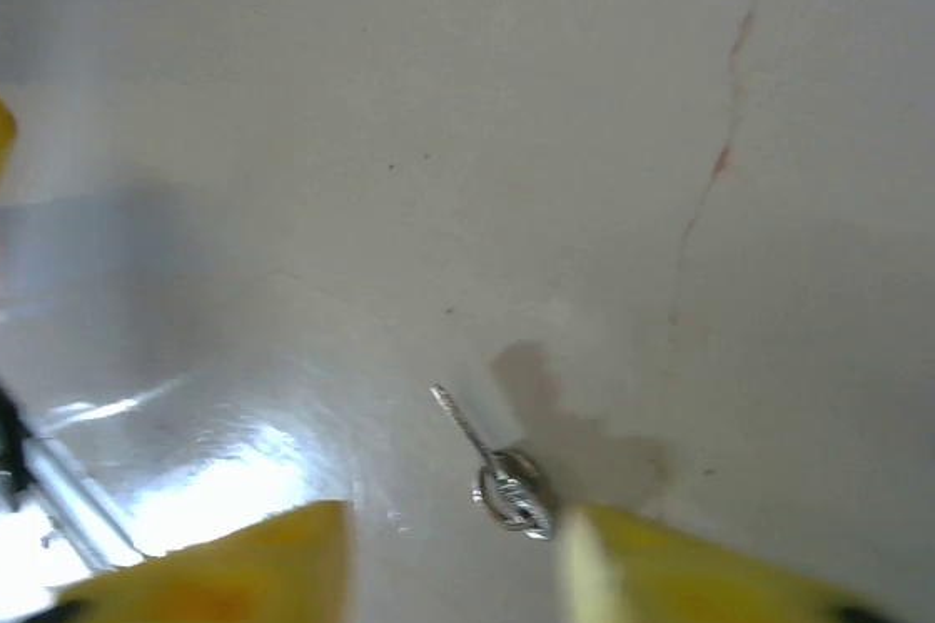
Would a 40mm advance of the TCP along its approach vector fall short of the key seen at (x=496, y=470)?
no
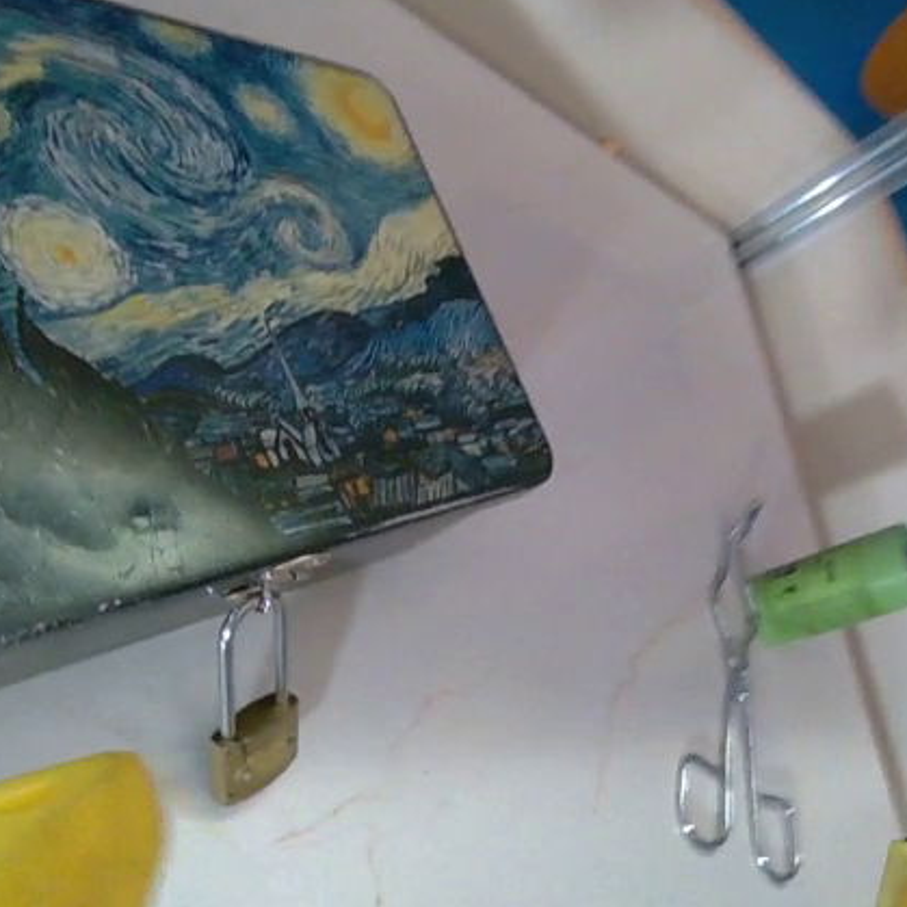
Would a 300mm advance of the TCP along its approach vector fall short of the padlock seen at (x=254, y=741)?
no
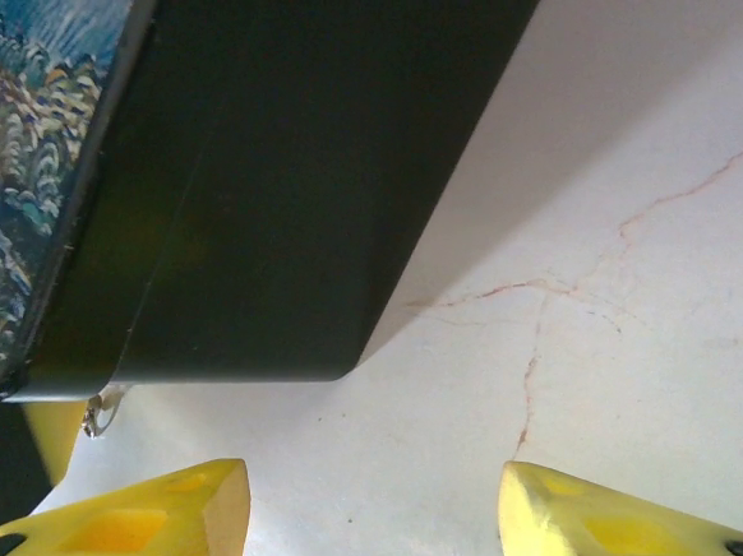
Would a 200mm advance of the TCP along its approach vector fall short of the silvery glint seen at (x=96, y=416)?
no
